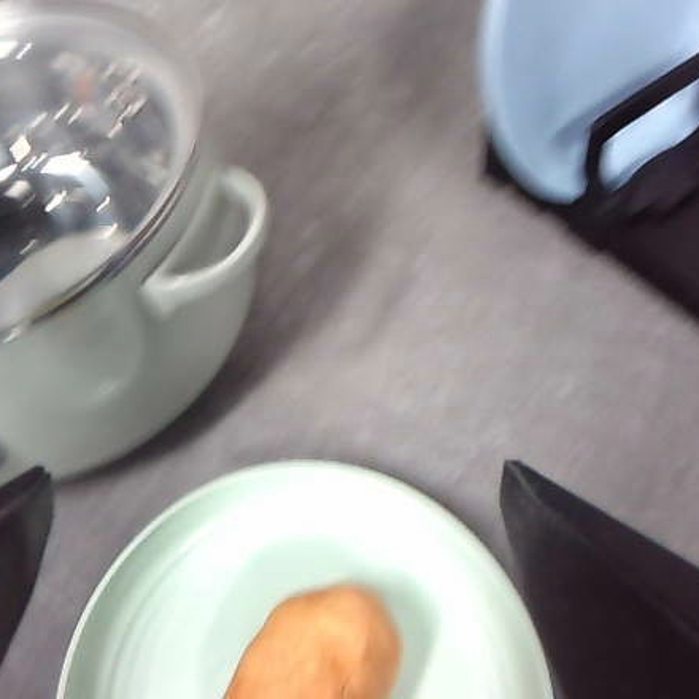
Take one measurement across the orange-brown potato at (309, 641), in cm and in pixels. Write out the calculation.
Physical size: about 5.8 cm
Opposite edges: (251, 641), (399, 641)
Apparent size = 399 - 251 = 148 px
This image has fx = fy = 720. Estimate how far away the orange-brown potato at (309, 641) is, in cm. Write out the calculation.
Distance from the camera = focal length * physical size / apparent size = 720 * 5.8 / 148 = 28.2 cm
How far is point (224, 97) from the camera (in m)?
0.56
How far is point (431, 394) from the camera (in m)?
0.38
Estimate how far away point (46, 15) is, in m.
0.39
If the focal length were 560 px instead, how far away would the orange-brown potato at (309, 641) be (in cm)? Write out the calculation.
Distance from the camera = focal length * physical size / apparent size = 560 * 5.8 / 148 = 21.9 cm
